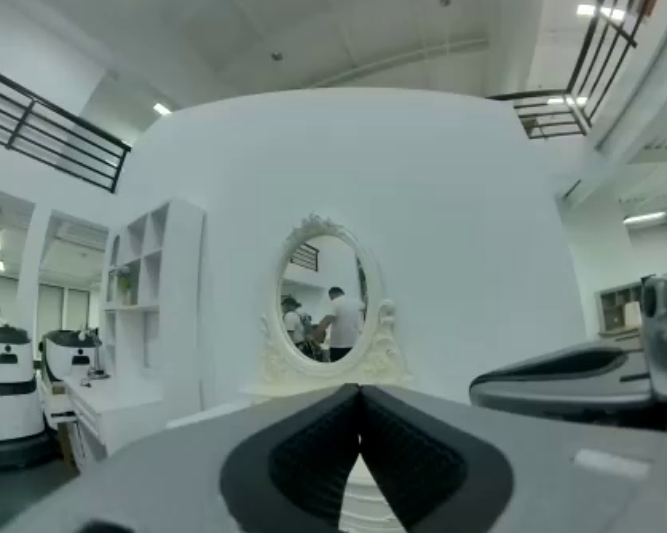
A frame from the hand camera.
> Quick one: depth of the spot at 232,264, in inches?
It's about 51.7 in away.
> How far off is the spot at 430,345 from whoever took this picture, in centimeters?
It's about 83.3 cm away.
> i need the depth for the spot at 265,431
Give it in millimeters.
Close to 67 mm.
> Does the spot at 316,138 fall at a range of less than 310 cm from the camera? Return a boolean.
true
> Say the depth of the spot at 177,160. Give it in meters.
Estimated at 1.897 m.
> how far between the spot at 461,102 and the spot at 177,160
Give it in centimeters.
Around 223.5 cm, point to point.
